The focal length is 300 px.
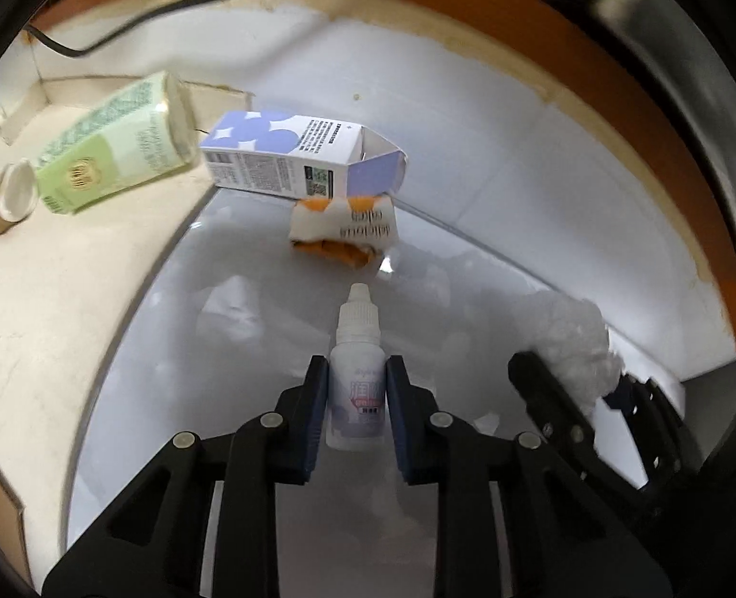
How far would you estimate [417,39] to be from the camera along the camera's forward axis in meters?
0.099

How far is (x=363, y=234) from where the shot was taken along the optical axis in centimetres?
15.4

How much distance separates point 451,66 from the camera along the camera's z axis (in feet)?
0.349

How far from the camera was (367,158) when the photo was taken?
155 millimetres

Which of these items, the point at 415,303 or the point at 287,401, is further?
the point at 415,303

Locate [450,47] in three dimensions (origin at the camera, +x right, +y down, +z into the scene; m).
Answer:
(0.040, -0.118, 0.097)

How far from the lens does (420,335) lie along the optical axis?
0.177m

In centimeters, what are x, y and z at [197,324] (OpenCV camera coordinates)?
(-9.6, 1.5, 14.7)

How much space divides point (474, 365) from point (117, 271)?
242 millimetres

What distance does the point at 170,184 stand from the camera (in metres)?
0.169

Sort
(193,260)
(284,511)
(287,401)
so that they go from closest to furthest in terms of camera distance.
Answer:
(287,401) < (284,511) < (193,260)

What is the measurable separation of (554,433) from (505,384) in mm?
81

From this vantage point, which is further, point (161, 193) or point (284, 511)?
point (161, 193)

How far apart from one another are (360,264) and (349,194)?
4.1 centimetres

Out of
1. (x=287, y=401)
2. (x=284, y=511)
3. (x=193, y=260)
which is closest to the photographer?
(x=287, y=401)

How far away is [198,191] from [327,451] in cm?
18.7

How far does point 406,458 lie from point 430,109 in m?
0.157

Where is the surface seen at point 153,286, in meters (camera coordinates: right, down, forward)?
(-0.130, -0.006, 0.145)

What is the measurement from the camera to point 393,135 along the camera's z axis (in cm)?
15.0

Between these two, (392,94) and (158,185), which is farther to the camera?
(158,185)

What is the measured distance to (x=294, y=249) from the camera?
17.6cm

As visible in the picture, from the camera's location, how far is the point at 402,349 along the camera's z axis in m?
0.171

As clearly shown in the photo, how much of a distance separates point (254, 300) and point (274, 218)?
56 mm
